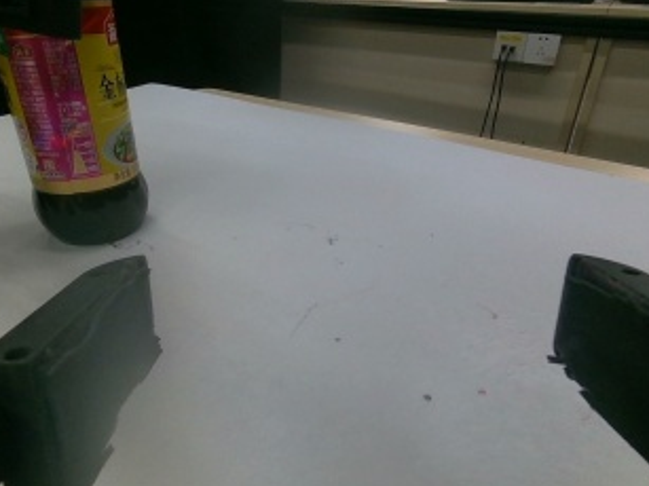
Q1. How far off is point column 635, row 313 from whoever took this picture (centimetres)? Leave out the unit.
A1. 7.3

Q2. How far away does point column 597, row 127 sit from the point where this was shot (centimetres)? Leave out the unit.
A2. 135.7

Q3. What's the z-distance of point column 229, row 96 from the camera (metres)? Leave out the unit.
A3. 0.668

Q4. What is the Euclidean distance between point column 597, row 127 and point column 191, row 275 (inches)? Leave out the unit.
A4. 57.3

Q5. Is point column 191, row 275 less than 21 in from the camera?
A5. yes

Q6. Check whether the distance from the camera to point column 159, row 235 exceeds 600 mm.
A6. no

